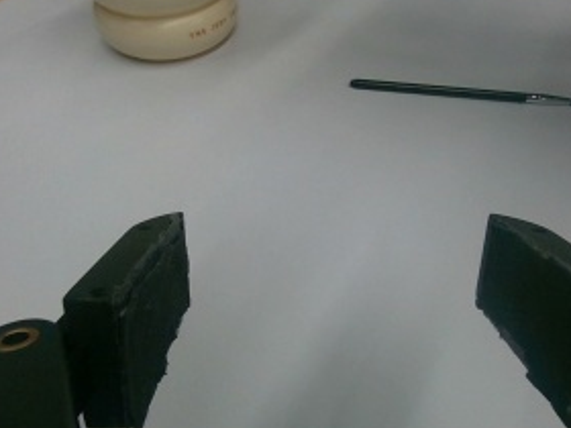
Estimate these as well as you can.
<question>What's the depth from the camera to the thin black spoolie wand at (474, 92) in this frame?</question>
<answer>28.8 centimeters</answer>
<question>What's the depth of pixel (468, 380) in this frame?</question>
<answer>17.8 centimeters</answer>
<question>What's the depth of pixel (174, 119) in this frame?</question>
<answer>27.8 centimeters</answer>
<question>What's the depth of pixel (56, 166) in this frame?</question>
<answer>25.5 centimeters</answer>
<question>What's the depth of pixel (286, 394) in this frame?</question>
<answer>17.6 centimeters</answer>
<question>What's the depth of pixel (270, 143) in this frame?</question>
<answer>26.3 centimeters</answer>
